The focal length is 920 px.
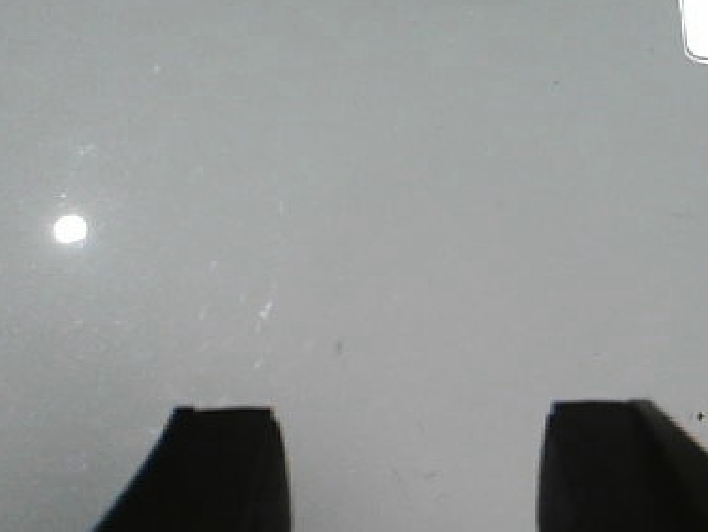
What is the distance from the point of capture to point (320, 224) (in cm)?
40.5

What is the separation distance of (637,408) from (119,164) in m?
0.335

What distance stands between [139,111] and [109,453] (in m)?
0.160

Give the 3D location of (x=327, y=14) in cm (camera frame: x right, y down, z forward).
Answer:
(-1.3, -12.8, 46.8)

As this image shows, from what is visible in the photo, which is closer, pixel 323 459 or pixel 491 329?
pixel 323 459

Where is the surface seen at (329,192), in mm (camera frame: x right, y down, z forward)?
(-11, -33, 413)

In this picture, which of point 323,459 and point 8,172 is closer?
point 323,459

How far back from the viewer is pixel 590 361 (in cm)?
38.5

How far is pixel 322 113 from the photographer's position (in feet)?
1.429

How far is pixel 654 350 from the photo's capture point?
0.391 meters

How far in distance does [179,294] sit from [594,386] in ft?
0.571

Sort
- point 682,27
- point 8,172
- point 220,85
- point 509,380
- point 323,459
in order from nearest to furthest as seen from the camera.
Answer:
point 323,459 < point 509,380 < point 8,172 < point 220,85 < point 682,27

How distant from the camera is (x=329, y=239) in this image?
1.317 ft

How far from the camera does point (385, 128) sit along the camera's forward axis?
17.13 inches

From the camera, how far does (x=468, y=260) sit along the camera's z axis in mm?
404

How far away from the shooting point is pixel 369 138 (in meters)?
0.432

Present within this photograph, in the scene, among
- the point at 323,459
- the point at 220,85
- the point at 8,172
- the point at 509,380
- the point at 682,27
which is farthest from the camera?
the point at 682,27

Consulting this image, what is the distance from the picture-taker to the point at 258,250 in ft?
1.296

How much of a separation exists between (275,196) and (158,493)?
31.8 cm

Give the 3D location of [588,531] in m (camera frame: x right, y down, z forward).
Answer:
(0.023, 0.026, 0.093)

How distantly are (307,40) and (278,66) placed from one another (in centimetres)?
2.3

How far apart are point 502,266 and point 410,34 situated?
0.455 feet

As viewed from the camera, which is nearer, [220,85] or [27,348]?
[27,348]
